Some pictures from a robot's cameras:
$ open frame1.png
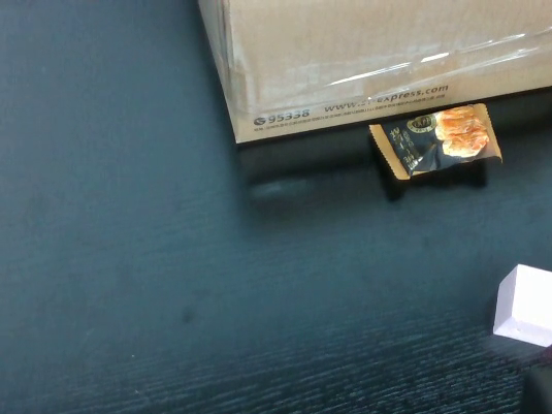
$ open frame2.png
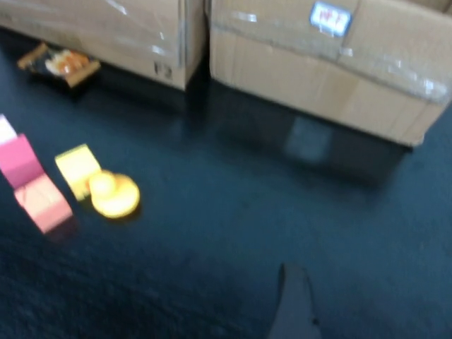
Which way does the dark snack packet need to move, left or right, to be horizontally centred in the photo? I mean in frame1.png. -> Left
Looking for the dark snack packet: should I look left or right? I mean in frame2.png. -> Left
